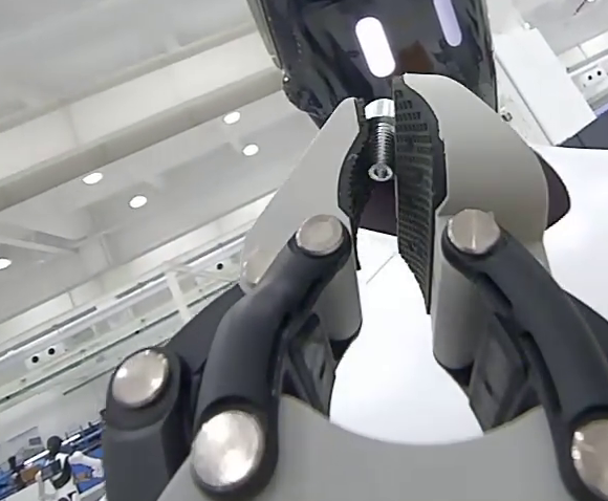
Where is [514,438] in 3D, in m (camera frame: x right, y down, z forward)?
(0.025, 0.023, 0.064)

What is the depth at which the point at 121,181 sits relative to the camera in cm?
544.0

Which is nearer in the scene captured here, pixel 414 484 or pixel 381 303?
pixel 414 484

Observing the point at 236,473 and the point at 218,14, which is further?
the point at 218,14

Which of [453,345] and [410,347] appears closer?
[453,345]

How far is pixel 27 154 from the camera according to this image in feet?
14.69

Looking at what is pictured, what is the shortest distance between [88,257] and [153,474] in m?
6.67

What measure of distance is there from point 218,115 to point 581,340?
4718 mm

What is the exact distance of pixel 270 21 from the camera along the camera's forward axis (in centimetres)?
28.1

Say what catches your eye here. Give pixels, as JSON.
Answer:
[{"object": "small threaded metal bolt", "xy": [380, 149]}]

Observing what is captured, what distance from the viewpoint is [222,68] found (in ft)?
14.04

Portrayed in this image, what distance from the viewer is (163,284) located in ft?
20.21

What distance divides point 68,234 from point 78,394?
5.390 feet

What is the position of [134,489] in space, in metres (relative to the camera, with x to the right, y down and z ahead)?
(-0.020, 0.028, 0.075)

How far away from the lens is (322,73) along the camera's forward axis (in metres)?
0.29

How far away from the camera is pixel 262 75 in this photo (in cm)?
428.2

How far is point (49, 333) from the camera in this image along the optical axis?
20.794ft

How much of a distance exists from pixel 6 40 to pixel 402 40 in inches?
171.85
